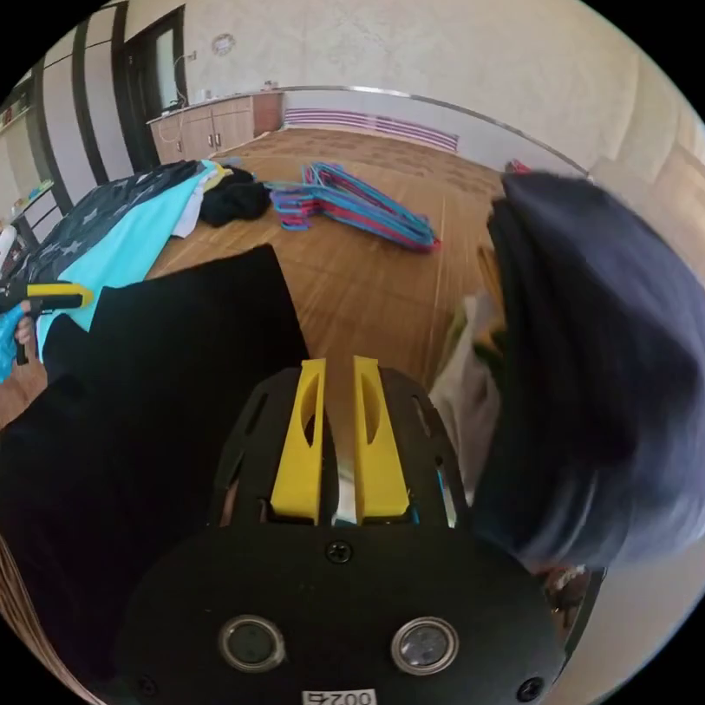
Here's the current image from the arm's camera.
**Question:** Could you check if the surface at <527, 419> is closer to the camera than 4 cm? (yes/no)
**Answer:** No

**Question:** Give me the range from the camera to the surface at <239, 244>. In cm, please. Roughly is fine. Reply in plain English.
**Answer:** From the lens, the surface at <239, 244> is about 50 cm away.

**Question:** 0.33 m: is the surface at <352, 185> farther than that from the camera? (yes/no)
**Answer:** Yes

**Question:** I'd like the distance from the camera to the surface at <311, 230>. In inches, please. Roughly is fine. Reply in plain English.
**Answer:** Seen from the camera, the surface at <311, 230> lies at a depth of 22 in.

